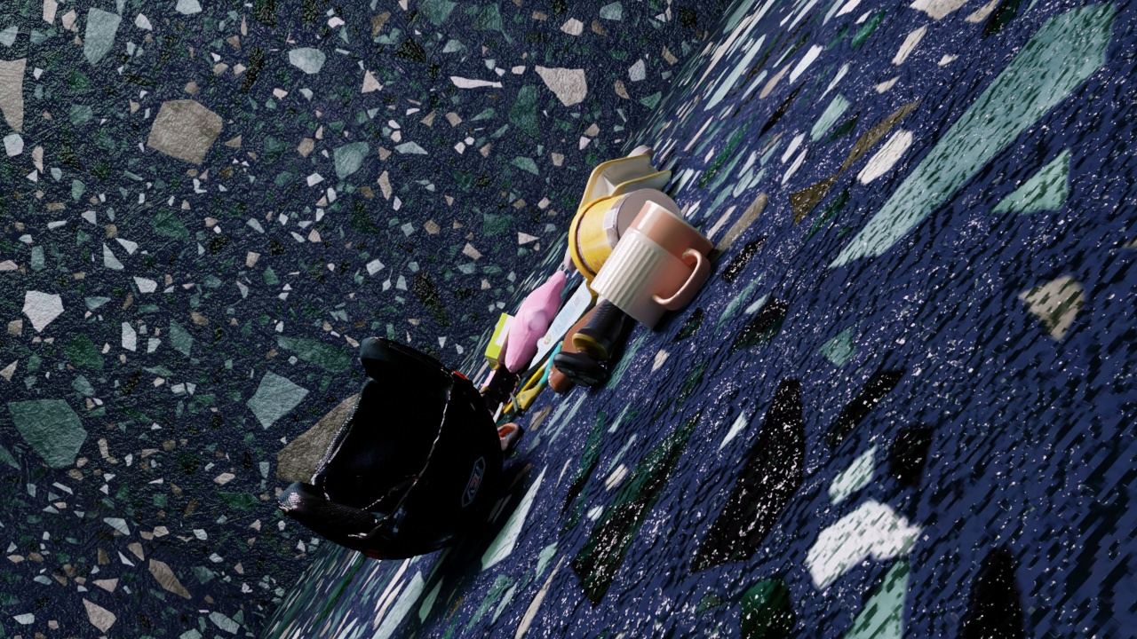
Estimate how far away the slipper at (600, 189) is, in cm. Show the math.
Edges: (653, 152), (564, 257)
Real size parallel to the image plane ≈ 25.2 cm
Size in the image = √((653 − 564)² + (257 − 152)²) = 138 px
Focal length ≈ 820 px
Depth = focal length × real size ÷ size in the image = 820 × 25.2 ÷ 138 = 149.7 cm
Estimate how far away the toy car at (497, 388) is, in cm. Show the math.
Edges: (517, 374), (490, 412)
Real size parallel to the image plane ≈ 8.1 cm
Size in the image = √((517 − 490)² + (412 − 374)²) = 47 px
Depth = focal length × real size ÷ size in the image = 820 × 8.1 ÷ 47 = 141.3 cm
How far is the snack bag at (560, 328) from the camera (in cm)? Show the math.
Edges: (590, 288), (525, 375)
Real size parallel to the image plane ≈ 17.0 cm
Size in the image = √((590 − 525)² + (375 − 288)²) = 109 px
Depth = focal length × real size ÷ size in the image = 820 × 17.0 ÷ 109 = 127.9 cm
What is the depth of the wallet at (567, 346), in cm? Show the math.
Edges: (582, 316), (564, 393)
Real size parallel to the image plane ≈ 10.2 cm
Size in the image = √((582 − 564)² + (393 − 316)²) = 79 px
Depth = focal length × real size ÷ size in the image = 820 × 10.2 ÷ 79 = 105.9 cm
